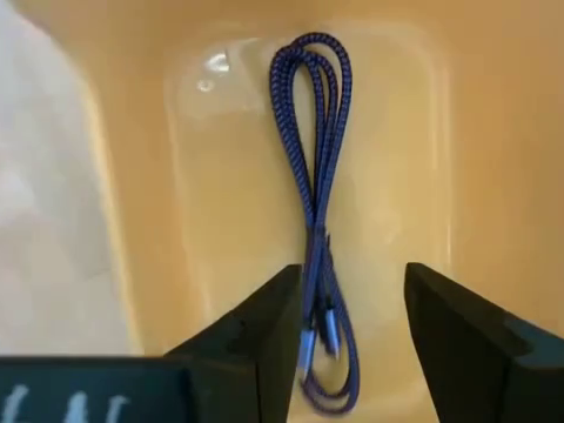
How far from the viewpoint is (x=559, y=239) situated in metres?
0.111

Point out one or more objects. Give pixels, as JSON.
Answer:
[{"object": "bluish-purple USB-C cable", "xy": [313, 140]}]

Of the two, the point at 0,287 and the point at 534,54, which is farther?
the point at 0,287

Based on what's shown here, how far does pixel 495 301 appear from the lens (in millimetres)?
145

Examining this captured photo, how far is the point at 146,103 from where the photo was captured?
0.145 meters

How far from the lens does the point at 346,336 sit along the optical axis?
0.544ft

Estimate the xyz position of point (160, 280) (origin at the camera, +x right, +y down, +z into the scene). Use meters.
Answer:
(-0.048, 0.028, 0.155)

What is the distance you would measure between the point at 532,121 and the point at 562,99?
12 millimetres

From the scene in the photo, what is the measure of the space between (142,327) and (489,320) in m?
0.134

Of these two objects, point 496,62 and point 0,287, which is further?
point 0,287

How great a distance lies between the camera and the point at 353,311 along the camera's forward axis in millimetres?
167

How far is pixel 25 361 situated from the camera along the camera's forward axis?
3.7cm

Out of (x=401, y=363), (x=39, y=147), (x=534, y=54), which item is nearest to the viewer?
(x=534, y=54)

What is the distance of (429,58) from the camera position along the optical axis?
6.04 inches

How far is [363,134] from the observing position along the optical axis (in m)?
0.156

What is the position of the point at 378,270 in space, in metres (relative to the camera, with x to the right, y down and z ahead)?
(0.044, 0.027, 0.166)

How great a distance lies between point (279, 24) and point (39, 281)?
13.3 cm

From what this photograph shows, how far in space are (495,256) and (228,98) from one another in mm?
122
